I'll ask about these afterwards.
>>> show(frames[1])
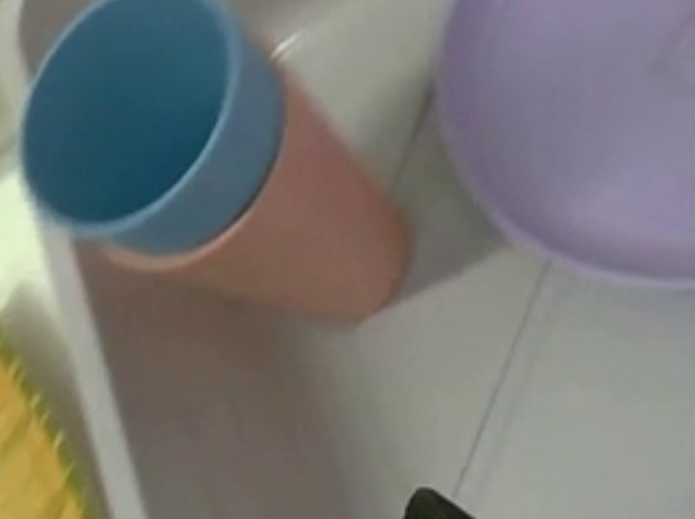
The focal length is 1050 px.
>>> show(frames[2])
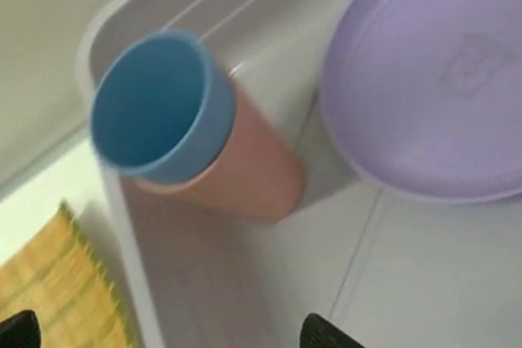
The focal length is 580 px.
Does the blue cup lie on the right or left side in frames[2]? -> left
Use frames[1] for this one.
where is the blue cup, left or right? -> left
